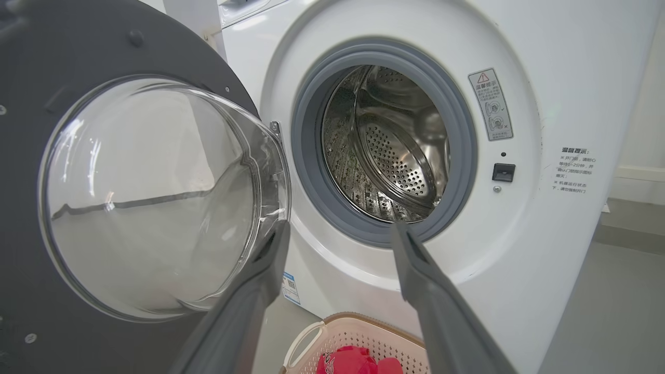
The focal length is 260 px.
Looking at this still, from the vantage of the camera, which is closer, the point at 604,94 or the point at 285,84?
the point at 604,94

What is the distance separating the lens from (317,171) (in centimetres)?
56.2

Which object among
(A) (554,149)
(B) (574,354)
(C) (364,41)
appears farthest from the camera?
(B) (574,354)

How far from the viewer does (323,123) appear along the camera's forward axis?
549mm

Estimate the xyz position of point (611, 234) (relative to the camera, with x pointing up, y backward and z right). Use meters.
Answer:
(-0.094, -0.850, 0.991)

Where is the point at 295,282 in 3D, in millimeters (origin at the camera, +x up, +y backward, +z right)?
(-205, -697, -95)

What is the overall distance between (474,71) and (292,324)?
0.706m

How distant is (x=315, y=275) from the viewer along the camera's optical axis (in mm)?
621

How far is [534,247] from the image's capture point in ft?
0.996

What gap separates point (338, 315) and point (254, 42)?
56.1cm

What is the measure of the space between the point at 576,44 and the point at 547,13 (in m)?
0.040

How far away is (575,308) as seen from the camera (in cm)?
65.2

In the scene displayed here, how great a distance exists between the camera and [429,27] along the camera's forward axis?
297 millimetres

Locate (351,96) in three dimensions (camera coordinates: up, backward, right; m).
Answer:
(0.331, -0.757, 0.061)

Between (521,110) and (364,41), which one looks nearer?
(521,110)

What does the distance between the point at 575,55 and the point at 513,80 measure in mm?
55

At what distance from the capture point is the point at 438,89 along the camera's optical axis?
1.039ft

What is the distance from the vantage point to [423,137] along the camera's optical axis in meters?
0.715

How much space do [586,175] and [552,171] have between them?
0.029m

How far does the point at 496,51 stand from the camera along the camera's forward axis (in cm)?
26.6

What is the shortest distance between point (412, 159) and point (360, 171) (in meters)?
0.166

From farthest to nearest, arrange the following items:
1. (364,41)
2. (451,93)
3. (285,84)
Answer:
(285,84) → (364,41) → (451,93)

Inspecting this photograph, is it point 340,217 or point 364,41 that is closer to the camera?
point 364,41
